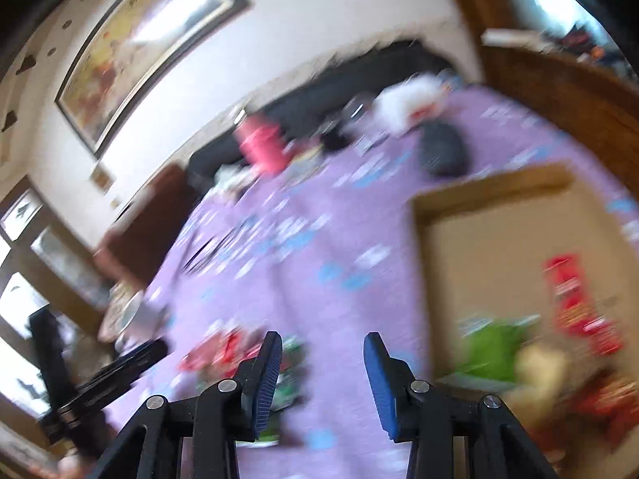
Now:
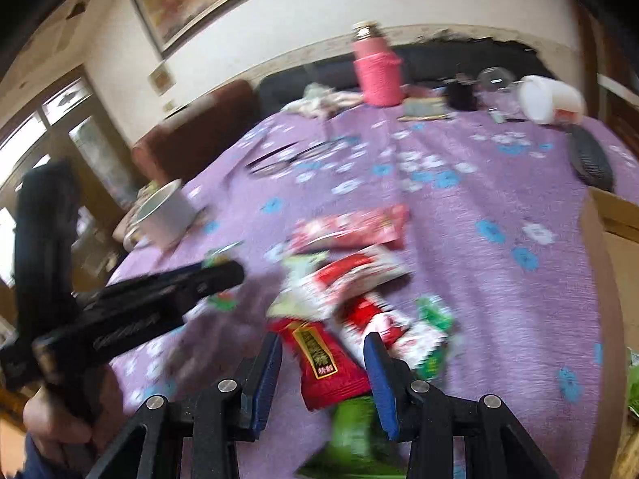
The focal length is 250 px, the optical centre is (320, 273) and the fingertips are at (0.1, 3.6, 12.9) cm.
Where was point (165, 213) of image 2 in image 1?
[139, 320]
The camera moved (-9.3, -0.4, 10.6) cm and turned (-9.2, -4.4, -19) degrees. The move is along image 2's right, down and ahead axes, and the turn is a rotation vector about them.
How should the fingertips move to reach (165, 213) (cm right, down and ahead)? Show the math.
Match in image 1: (139, 320)
Lens distortion: too large to triangulate
Estimated depth ≈ 26.4 cm
Right of the camera ≈ -19.5 cm
Down from the camera ≈ -7.5 cm
Offset = (right, down, depth) - fingertips = (-19.5, -7.5, 26.4) - (0.1, 3.6, 12.9) = (-19.6, -11.1, 13.5) cm
Is that point where the fingertips would close? no
